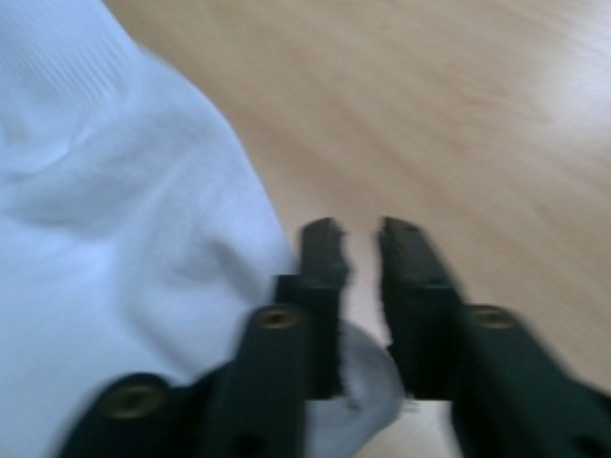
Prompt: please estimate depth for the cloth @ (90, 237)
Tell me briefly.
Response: The camera is 178 mm from the cloth @ (90, 237).

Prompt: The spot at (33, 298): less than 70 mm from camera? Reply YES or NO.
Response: NO

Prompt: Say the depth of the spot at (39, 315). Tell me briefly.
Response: It's roughly 164 mm from the lens.

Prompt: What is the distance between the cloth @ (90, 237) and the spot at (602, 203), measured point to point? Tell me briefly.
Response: It's about 228 mm.

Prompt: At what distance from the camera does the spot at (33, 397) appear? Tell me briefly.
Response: Maybe 144 mm.

